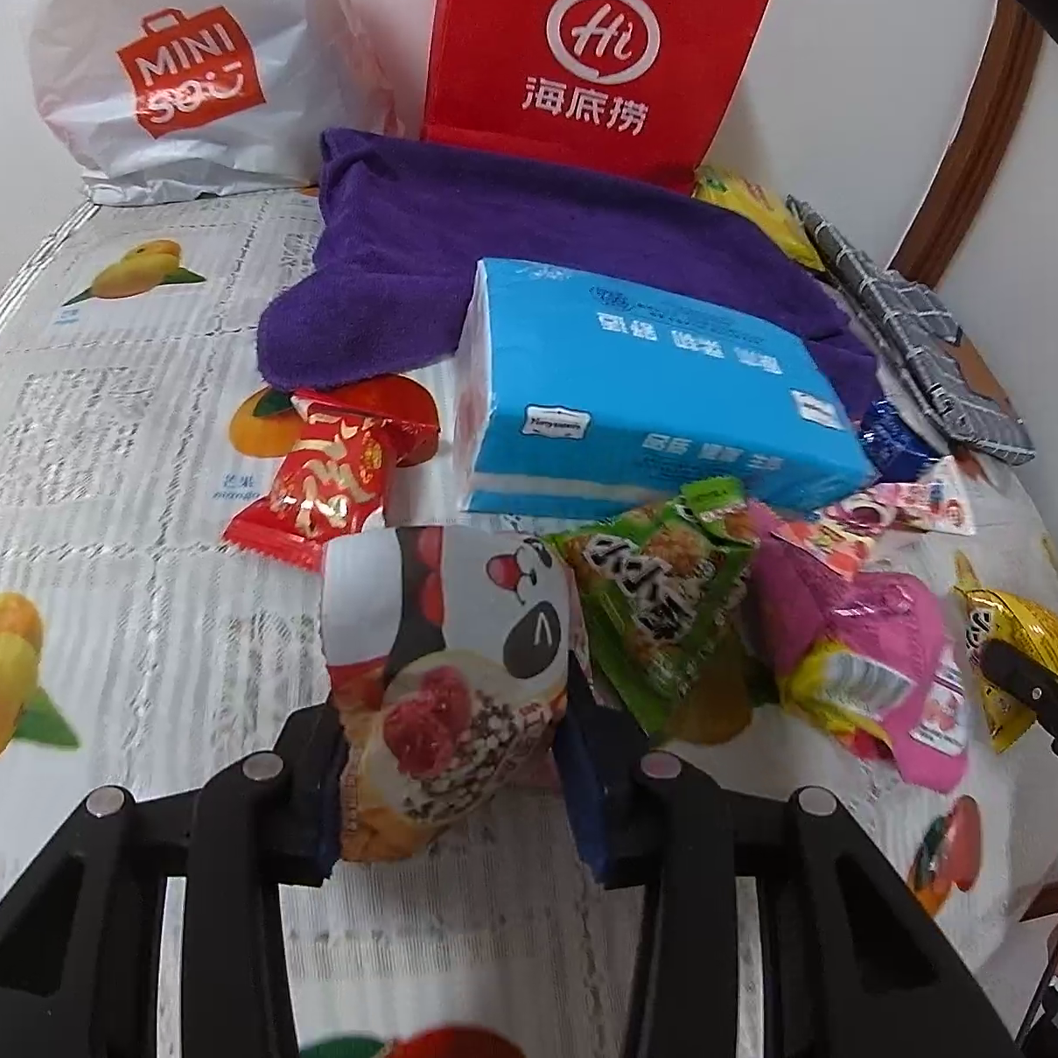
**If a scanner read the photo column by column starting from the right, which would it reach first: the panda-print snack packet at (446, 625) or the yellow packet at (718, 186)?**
the yellow packet

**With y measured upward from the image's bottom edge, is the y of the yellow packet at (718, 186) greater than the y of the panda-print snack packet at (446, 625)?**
yes

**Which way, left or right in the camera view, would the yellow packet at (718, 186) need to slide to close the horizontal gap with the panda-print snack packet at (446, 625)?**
left

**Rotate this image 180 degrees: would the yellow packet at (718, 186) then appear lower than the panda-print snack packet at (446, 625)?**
yes

